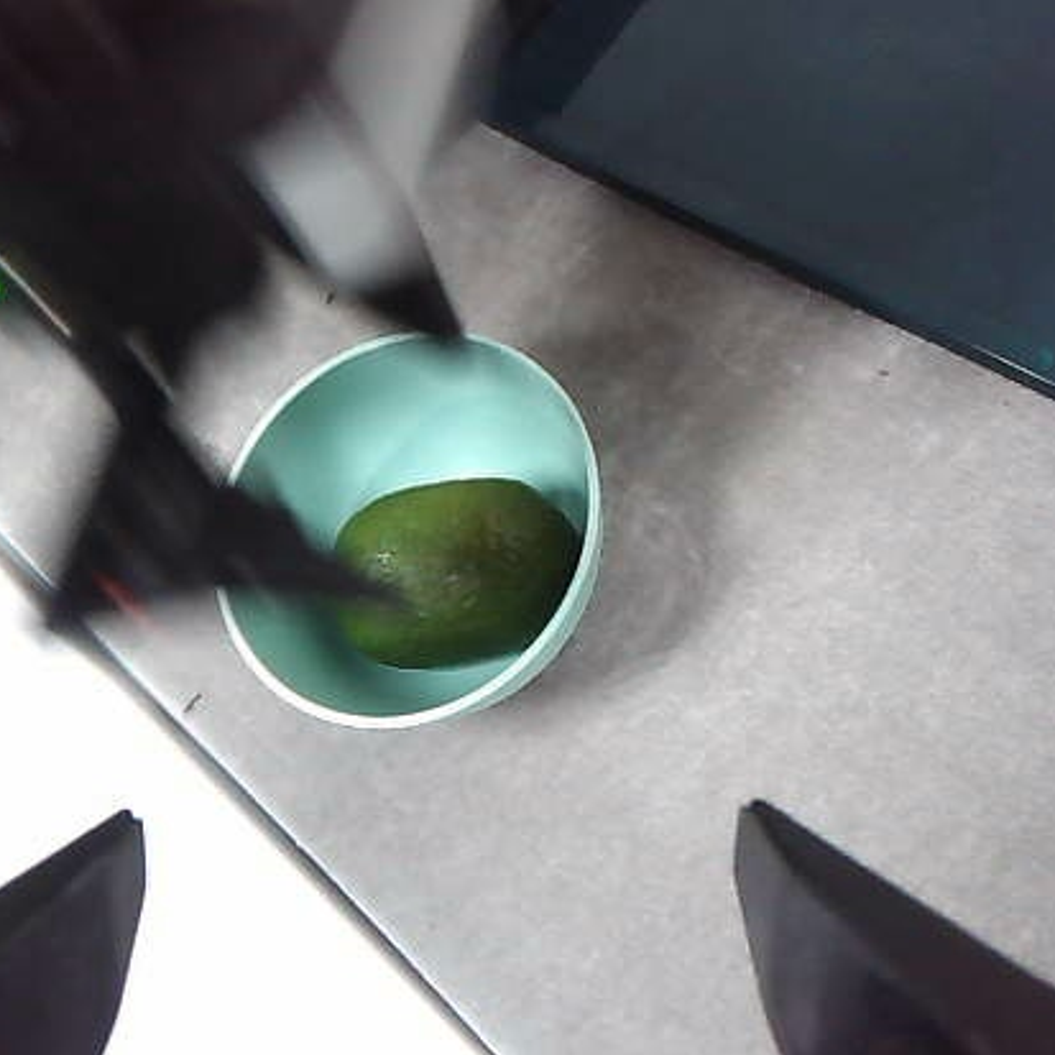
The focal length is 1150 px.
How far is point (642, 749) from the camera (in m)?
0.338
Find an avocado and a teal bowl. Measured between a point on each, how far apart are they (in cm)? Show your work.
Avocado: at (478, 555), depth ≈ 32.0 cm
Teal bowl: at (404, 409), depth ≈ 36.6 cm
Offset in the image plane ≈ 5.2 cm
Depth offset = 36.6 - 32.0 = 4.6 cm
Distance = √(offset in the image plane² + depth offset²) = √(5.2² + 4.6²) = 6.9 cm
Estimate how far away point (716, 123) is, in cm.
38.6
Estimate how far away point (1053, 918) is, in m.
0.288
